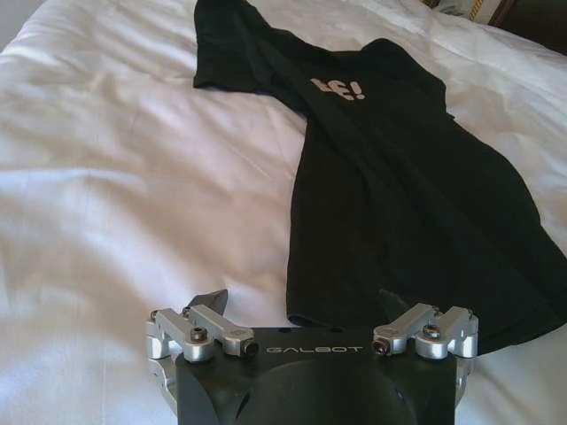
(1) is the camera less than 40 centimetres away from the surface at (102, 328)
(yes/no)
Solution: Yes.
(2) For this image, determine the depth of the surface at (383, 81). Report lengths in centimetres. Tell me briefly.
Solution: Estimated at 68.3 centimetres.
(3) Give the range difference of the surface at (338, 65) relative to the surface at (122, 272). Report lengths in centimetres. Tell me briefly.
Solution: 44.1 centimetres, approximately.
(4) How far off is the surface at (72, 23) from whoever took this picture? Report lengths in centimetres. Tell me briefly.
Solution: Its depth is about 50.6 centimetres.
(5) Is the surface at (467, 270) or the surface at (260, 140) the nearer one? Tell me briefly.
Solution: That would be the surface at (467, 270).
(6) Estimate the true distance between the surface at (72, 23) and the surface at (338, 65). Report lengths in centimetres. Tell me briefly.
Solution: approx 44.2 centimetres
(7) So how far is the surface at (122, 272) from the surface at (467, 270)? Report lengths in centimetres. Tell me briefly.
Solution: Somewhere around 25.6 centimetres.
